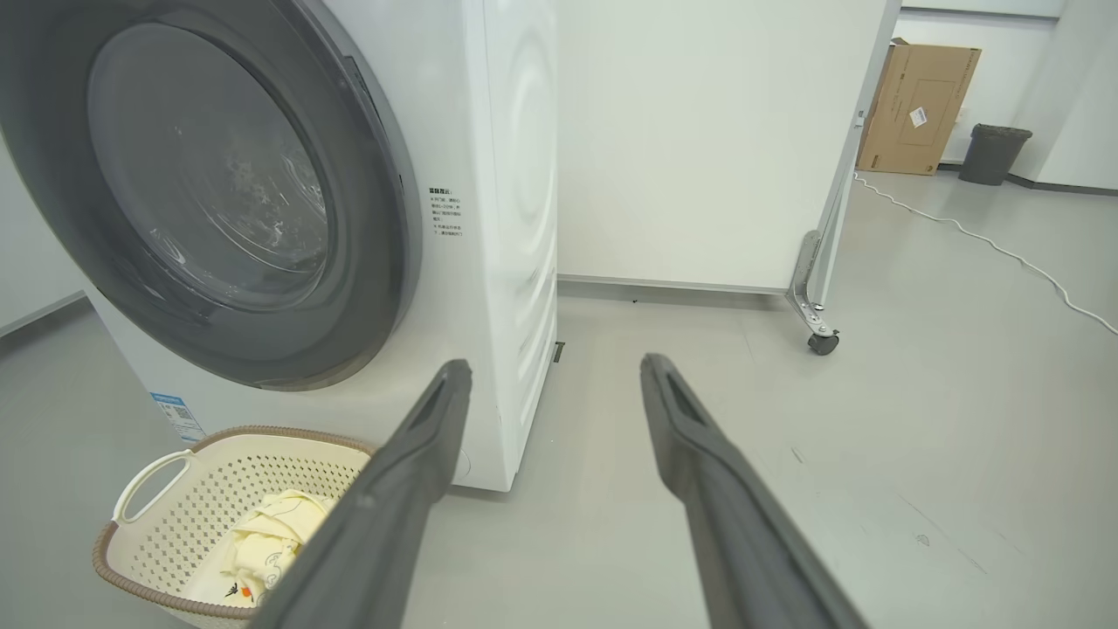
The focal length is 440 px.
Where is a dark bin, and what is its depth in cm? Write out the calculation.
Location: (996, 141)
Edge pixels: (969, 147), (1013, 160)
Size in the image = √((1013 − 969)² + (160 − 147)²) = 46 px
Physical size ≈ 23.7 cm
Depth = focal length × physical size ÷ size in the image = 440 × 23.7 ÷ 46 = 226.7 cm
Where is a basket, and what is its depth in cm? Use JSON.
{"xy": [250, 461], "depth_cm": 59.1}
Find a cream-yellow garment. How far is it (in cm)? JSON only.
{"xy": [277, 527], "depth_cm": 49.0}
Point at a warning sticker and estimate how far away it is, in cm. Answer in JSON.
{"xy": [172, 407], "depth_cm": 64.9}
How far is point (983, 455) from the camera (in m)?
0.691
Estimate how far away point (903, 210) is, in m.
1.831
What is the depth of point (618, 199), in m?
1.004
